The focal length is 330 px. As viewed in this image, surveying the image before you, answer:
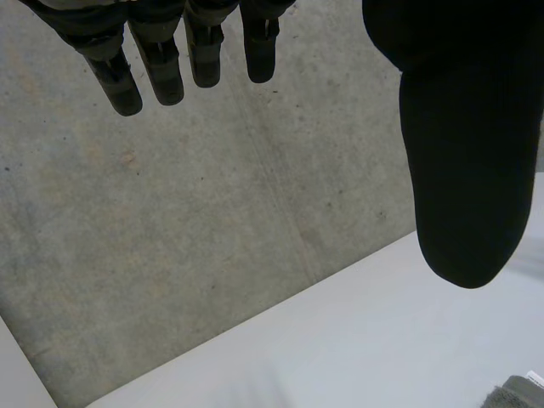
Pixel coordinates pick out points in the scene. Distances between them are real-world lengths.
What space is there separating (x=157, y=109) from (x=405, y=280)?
0.57 metres

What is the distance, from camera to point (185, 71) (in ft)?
2.14

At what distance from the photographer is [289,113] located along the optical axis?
0.71 meters

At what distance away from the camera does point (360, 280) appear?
0.69 metres

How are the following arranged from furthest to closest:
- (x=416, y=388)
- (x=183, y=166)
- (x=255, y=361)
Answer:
1. (x=183, y=166)
2. (x=255, y=361)
3. (x=416, y=388)

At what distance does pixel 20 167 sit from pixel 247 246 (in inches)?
17.57

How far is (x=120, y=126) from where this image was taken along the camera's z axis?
63.1 centimetres

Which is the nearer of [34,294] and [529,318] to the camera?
[529,318]

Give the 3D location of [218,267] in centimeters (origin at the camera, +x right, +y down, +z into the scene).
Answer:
(-11.4, 12.8, 70.3)

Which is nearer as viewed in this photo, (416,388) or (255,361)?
(416,388)

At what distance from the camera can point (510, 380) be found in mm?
340

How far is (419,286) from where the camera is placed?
57.7cm

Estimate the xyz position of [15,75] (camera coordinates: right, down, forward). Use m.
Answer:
(-0.452, -0.232, 0.582)

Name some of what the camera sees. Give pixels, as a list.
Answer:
- towel [518,395]

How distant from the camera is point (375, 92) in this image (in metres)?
0.76

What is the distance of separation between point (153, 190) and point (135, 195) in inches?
1.35

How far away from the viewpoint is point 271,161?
0.71 metres

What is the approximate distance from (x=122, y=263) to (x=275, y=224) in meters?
0.32
